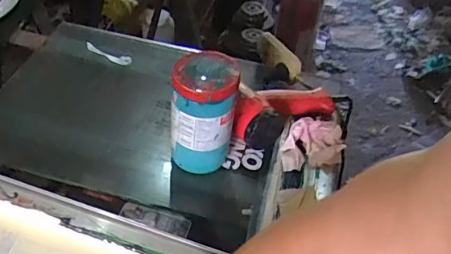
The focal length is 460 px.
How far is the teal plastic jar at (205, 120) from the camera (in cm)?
70.5
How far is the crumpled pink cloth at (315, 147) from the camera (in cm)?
75.0
